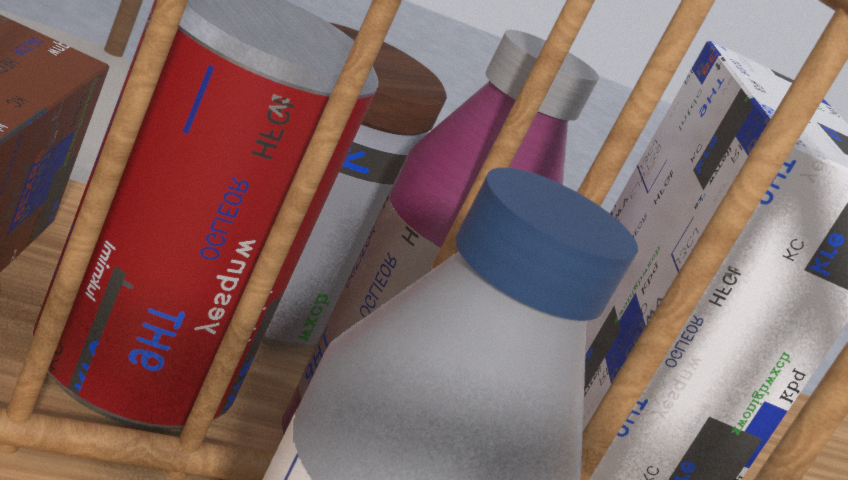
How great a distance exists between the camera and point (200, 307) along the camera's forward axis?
1.115ft

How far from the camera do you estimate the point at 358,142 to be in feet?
1.30

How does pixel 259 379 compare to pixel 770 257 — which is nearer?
pixel 770 257

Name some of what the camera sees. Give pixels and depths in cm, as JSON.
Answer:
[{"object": "can", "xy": [201, 207], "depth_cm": 32.6}]

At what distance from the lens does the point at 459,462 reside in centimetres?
20.7

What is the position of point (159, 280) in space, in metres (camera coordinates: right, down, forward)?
(-0.073, 0.011, 0.335)

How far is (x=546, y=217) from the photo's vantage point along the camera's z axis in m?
0.21

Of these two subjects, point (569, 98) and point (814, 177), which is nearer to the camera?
point (814, 177)

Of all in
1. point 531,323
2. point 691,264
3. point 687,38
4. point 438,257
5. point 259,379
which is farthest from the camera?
point 259,379

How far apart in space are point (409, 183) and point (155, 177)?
0.239 feet

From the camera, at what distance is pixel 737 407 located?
29.5 cm

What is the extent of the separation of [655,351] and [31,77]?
0.23 m

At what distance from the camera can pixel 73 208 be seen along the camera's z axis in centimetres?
45.8

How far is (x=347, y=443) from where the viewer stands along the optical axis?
21.3 cm

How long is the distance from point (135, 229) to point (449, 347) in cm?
14.9

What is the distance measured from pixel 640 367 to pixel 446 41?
4.57 m

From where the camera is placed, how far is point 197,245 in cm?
33.0

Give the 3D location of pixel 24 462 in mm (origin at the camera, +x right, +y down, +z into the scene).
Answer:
(-107, 60, 325)
